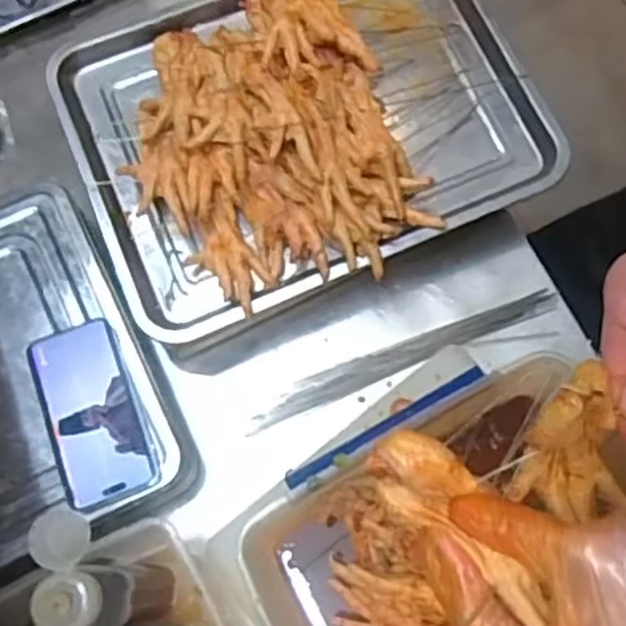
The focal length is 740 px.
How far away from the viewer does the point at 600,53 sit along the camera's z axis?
161.2cm

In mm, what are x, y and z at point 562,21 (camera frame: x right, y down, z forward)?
(563, -650, 1649)

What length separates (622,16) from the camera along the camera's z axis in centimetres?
165.8

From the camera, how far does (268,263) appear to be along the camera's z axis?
68.4 centimetres

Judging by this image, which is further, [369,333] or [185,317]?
[369,333]

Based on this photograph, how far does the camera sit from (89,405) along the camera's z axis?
64.3 centimetres

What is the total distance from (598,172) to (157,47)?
3.484 feet

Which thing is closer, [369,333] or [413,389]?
[413,389]

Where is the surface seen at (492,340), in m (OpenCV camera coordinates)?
(0.172, 0.027, 0.696)

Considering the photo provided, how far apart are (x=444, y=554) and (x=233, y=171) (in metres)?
0.444

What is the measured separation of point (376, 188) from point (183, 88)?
0.691 ft

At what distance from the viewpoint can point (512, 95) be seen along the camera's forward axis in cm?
71.6

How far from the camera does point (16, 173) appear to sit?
797mm

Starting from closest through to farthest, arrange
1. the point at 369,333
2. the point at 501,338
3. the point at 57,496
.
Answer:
the point at 57,496, the point at 501,338, the point at 369,333

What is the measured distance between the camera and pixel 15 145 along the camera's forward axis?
791 mm

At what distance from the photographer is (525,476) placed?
0.372m

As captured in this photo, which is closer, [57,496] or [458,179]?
[57,496]

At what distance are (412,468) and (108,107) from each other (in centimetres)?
55.7

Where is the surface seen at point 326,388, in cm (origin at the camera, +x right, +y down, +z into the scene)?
(1.5, 7.1, 69.1)

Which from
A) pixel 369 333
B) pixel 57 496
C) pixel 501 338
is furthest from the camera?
pixel 369 333

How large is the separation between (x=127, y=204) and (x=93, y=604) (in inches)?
14.90

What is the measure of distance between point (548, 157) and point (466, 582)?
18.55 inches

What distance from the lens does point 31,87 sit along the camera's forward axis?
2.682ft
